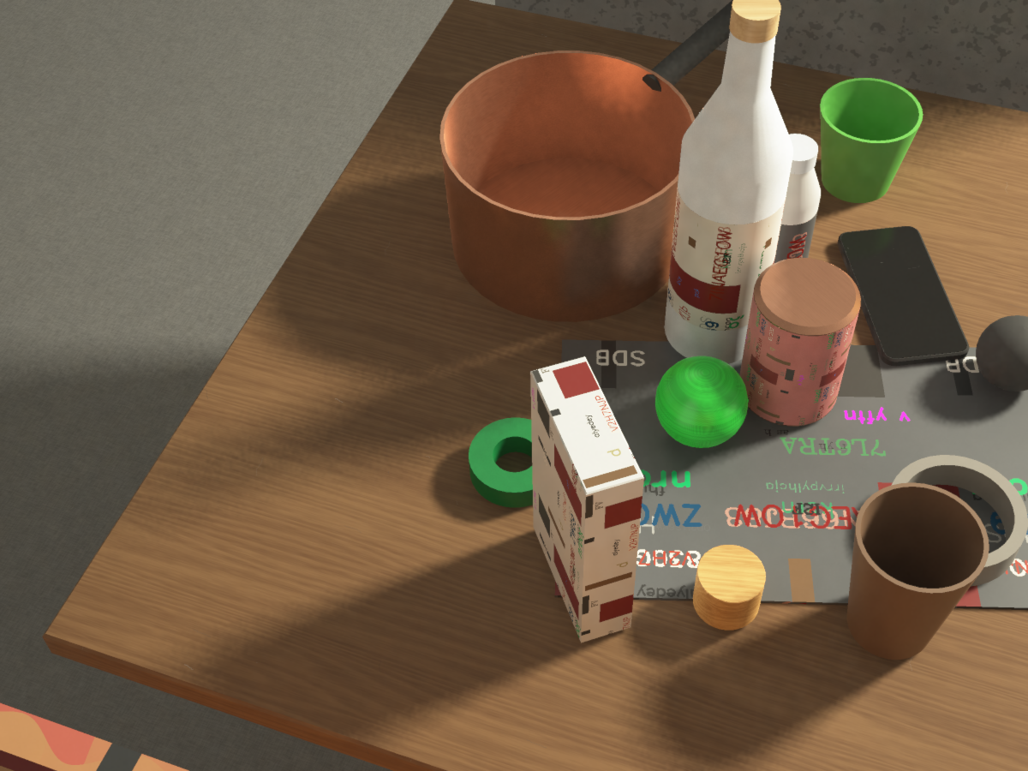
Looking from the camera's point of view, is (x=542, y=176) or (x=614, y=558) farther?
(x=542, y=176)

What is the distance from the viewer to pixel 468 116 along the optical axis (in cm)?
112.6

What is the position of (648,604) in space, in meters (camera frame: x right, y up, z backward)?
(0.091, -0.149, -0.934)

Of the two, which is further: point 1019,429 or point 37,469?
point 37,469

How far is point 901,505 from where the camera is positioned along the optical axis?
0.873m

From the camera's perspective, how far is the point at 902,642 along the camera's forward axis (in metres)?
0.876

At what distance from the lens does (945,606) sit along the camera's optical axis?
83.3 cm

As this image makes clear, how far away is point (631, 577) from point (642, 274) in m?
0.298

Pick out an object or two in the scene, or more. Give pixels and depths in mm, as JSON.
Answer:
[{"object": "cup", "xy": [912, 553], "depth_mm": 902}]

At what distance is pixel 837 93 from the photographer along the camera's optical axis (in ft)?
3.804

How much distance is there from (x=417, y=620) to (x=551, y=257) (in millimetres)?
294

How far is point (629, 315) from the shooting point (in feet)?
3.611

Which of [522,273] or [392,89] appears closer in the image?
[522,273]

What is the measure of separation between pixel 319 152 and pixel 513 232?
4.380ft

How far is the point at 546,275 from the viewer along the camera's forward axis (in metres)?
1.057

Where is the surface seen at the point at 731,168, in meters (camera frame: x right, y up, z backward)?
(0.144, 0.144, -0.914)

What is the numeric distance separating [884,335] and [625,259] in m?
0.210

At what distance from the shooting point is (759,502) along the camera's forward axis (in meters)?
0.981
